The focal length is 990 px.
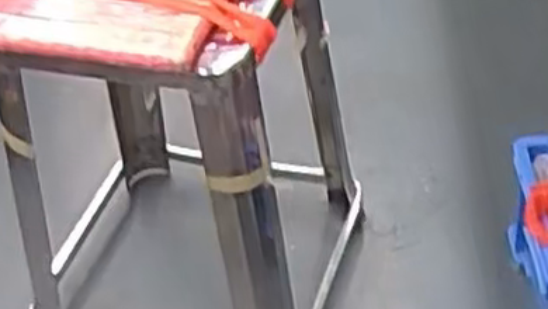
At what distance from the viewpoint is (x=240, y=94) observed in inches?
39.59

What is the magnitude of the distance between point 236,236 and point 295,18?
0.306 metres

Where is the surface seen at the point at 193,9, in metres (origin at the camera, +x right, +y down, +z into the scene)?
(-0.083, -0.150, 1.022)

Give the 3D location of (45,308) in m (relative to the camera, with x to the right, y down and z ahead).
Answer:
(-0.305, 0.205, 1.349)

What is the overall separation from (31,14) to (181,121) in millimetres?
625

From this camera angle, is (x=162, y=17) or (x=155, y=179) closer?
(x=162, y=17)

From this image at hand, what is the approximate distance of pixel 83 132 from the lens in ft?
5.283

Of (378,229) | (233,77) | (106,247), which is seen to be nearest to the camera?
(233,77)

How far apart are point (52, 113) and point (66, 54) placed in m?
0.585

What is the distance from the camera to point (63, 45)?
1025 millimetres

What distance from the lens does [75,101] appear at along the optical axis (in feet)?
5.241

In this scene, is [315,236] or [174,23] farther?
[315,236]

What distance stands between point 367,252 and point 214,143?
0.476m

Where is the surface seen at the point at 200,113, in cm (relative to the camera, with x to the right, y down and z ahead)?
(-7.6, -4.3, 102.7)

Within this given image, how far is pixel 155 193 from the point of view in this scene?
164.8 cm

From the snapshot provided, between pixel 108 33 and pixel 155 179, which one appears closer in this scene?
pixel 108 33

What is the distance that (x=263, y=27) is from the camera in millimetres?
1028

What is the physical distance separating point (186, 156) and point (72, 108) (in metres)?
0.204

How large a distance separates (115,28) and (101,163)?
0.658 metres

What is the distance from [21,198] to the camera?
4.020ft

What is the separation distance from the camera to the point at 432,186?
1.520 m

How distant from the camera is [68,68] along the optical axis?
1.050 meters

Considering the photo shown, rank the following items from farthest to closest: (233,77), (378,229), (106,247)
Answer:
(106,247), (378,229), (233,77)
